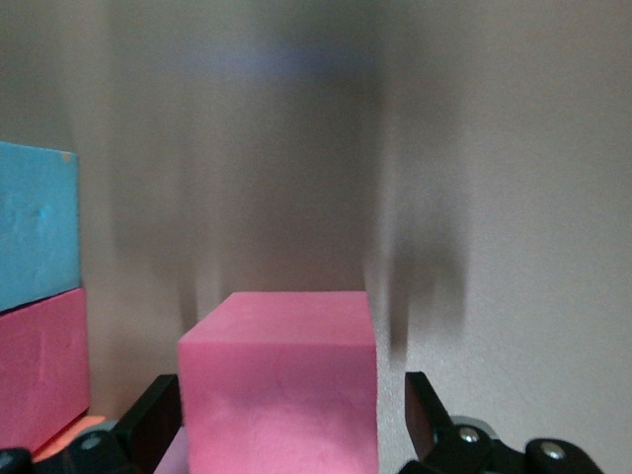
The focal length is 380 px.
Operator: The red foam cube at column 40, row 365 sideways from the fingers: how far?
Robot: 4 inches to the left.
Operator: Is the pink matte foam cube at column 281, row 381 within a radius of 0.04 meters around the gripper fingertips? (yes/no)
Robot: No.
